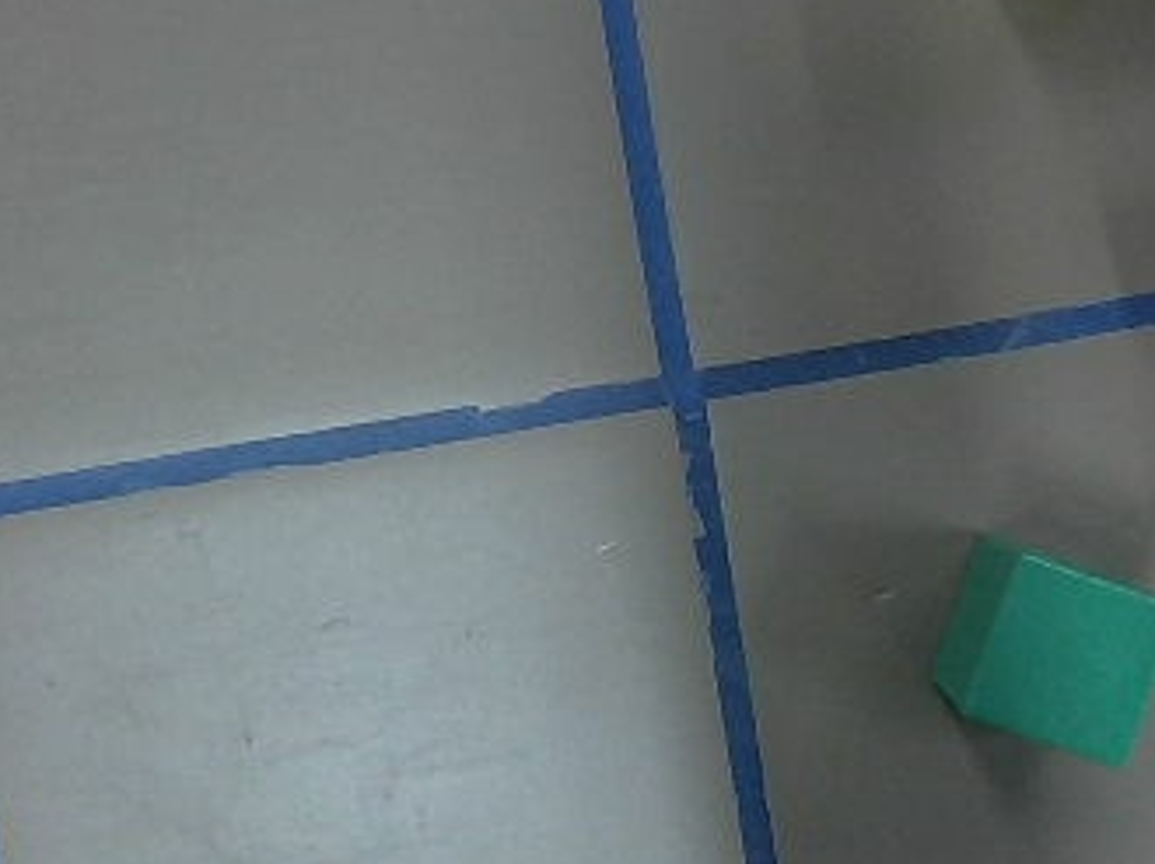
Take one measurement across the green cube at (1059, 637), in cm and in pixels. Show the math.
True size: about 4.8 cm
Endpoints: (1026, 737), (1081, 571)
Apparent size = sqrt((1081 - 1026)^2 + (737 - 571)^2) = 175 px
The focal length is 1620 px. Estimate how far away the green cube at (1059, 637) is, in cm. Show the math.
Distance = focal length * true size / apparent size = 1620 * 4.8 / 175 = 44.4 cm
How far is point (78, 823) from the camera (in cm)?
50.2
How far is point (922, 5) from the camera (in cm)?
48.7
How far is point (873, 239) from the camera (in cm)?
49.2
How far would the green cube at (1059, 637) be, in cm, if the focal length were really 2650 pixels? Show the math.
Distance = focal length * true size / apparent size = 2650 * 4.8 / 175 = 72.7 cm
